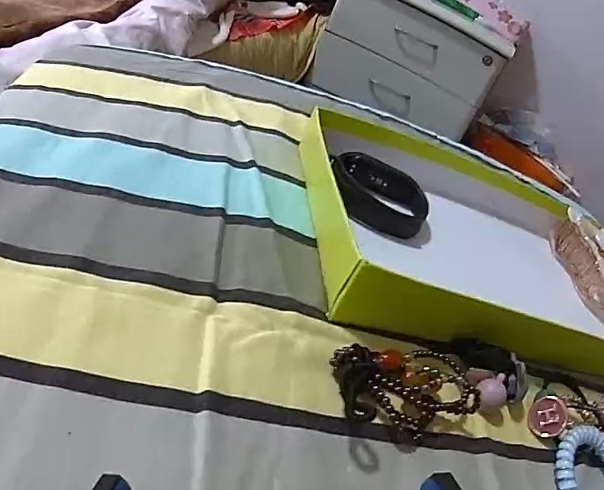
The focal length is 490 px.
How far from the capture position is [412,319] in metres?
0.207

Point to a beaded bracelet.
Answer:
[400, 390]

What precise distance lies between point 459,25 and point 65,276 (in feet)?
3.308

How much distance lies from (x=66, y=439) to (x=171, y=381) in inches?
1.64

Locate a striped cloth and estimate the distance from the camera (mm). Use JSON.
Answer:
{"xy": [92, 299], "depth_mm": 169}

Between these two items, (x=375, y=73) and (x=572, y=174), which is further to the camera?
(x=572, y=174)

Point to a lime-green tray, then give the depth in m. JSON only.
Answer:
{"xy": [479, 315], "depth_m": 0.207}

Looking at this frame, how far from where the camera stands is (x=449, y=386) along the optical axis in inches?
7.97

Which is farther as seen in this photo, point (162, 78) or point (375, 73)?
point (375, 73)

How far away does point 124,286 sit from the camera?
17.9 centimetres

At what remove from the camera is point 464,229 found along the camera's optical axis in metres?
0.316

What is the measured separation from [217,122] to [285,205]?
0.288ft

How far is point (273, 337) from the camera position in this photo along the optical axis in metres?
0.186

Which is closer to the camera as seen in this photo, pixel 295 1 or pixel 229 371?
pixel 229 371

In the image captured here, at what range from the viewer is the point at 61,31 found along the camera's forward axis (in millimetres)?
489

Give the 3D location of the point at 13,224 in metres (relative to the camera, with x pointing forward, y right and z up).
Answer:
(0.183, -0.122, 0.015)

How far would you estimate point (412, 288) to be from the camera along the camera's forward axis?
0.194 metres

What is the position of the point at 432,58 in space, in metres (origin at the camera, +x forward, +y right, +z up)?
(0.998, 0.286, 0.422)

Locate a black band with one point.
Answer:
[380,195]

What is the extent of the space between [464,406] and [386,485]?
0.052 meters

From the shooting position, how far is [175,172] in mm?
249
